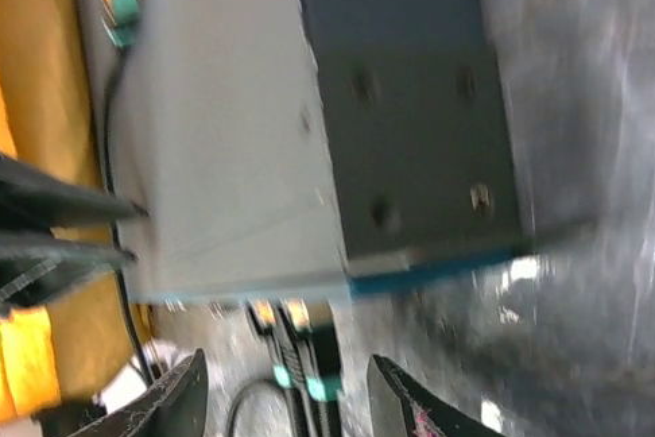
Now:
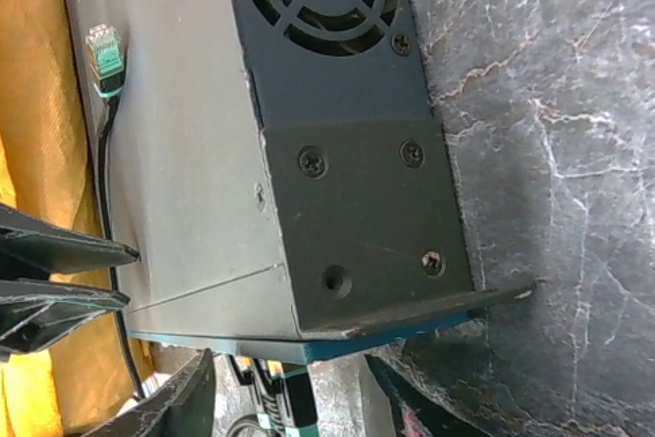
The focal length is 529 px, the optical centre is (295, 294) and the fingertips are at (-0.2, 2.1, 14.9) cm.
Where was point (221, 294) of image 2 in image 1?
[249, 238]
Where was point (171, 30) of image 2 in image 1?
out of view
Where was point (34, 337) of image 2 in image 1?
[36, 294]
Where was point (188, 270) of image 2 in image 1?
[207, 218]
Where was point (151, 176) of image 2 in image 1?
[166, 123]
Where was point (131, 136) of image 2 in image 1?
[144, 82]
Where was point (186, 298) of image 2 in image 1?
[203, 249]
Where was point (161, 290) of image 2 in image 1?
[172, 246]
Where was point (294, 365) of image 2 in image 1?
[324, 310]
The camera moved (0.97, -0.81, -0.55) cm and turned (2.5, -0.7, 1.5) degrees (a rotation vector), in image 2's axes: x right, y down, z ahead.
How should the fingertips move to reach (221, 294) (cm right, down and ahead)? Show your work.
Match in image 1: (249, 238)
Lens distortion: small
Without the rotation = (249, 238) rotated by (-2.5, 0.7, -1.5) degrees = (255, 262)
Parallax in x = 255 - 221 = 34 px
Pixels from centre = 255 - 295 = -40 px
Depth = (focal length * move right - pixels from centre * move ahead) / parallax = (529 * 0.97 - (-40) * (-0.55)) / 34 = (513.13 - 22) / 34 = 491.13 / 34 = 14.4 cm
Right of the camera = (x - centre x) * depth / focal length = (221 - 295) * 14.4 / 529 = -2.0 cm
Down from the camera = (y - centre y) * depth / focal length = (294 - 294) * 14.4 / 529 = 0.0 cm
From the fingertips = (right, down, depth) - fingertips = (-2.0, 0.0, 14.4) - (-0.2, 2.1, 14.9) = (-1.8, -2.1, -0.5) cm
Between the fingers? maybe
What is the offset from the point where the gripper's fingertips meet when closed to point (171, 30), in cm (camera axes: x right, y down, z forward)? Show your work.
Match in image 1: out of view, so can't triangulate
Depth by eye ≈ 14.7 cm
Right of the camera = (x - centre x) * depth / focal length = (171 - 295) * 14.7 / 529 = -3.4 cm
Down from the camera = (y - centre y) * depth / focal length = (30 - 294) * 14.7 / 529 = -7.3 cm
From the fingertips = (right, down, depth) - fingertips = (-3.4, -7.3, 14.7) - (-0.2, 2.1, 14.9) = (-3.2, -9.4, -0.2) cm
Between the fingers? no
